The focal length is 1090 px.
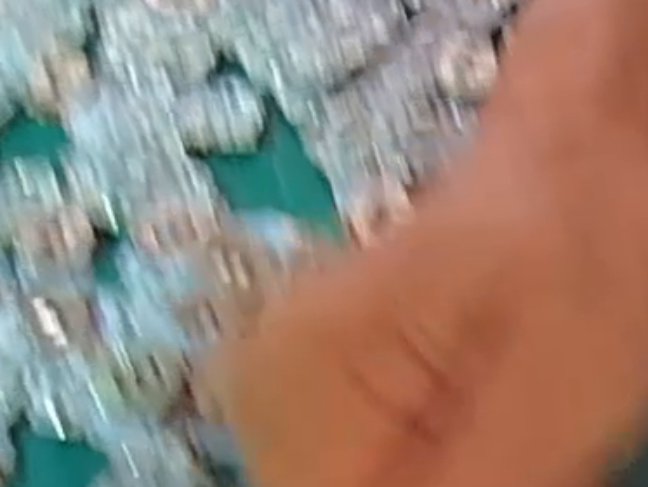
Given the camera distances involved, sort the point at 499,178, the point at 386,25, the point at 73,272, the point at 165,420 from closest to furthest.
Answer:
the point at 499,178 → the point at 165,420 → the point at 73,272 → the point at 386,25

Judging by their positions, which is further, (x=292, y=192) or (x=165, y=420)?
(x=292, y=192)

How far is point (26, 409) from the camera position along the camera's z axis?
253mm

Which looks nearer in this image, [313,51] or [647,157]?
[647,157]

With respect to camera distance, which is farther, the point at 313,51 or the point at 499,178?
the point at 313,51

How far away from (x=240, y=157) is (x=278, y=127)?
0.01m

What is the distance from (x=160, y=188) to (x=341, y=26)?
0.07 metres

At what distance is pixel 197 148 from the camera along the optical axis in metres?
0.29

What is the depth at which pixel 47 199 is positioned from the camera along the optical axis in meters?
0.28

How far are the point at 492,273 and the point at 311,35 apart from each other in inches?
6.16

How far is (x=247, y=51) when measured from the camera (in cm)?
30.9

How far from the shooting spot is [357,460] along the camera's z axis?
0.512 feet

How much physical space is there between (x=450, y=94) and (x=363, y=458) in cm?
15.8

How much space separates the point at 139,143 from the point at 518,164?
13.0 centimetres

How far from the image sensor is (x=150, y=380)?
0.24 m

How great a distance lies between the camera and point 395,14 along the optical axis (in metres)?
0.31

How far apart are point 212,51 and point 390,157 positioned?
0.210ft

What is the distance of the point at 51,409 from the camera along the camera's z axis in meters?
0.25

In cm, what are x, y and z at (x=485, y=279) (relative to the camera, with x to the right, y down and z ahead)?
(2.4, 0.5, 16.4)

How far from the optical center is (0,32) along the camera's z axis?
0.32 m

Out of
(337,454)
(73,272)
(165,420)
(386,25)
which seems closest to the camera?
(337,454)

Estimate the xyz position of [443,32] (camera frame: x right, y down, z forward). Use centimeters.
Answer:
(3.4, -5.9, 30.6)

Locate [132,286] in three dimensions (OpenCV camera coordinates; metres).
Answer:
(-0.045, 0.010, 0.267)
